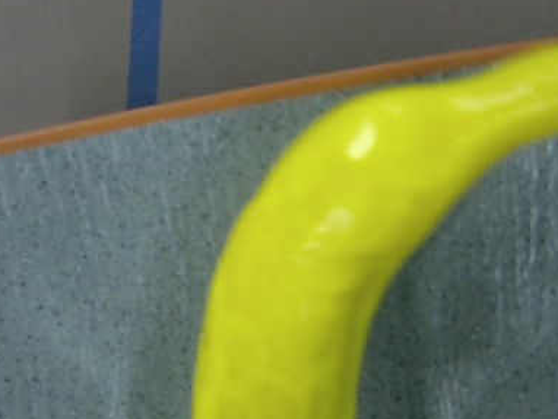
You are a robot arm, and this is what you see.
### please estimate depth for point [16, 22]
Maybe 23.0 cm.

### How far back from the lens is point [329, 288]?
Point [329, 288] sits about 14.8 cm away.

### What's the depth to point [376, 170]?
14.8 cm.

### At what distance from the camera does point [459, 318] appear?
It's 17.2 cm away.

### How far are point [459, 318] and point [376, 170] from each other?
It comes to 4.9 cm.

